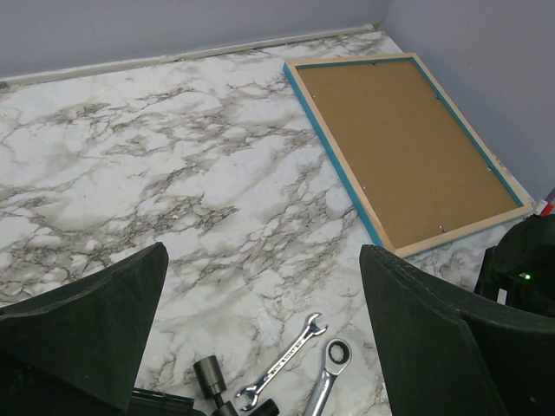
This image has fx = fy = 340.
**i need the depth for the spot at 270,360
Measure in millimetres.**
It's roughly 418 millimetres from the lens.

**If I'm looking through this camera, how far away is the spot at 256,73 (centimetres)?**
Estimated at 66.2 centimetres.

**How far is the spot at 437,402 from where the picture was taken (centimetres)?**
8.2 centimetres, roughly.

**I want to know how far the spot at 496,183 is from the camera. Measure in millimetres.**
About 646 millimetres from the camera.

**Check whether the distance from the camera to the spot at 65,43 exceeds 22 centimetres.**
Yep.

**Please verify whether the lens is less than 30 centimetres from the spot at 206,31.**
Nope.

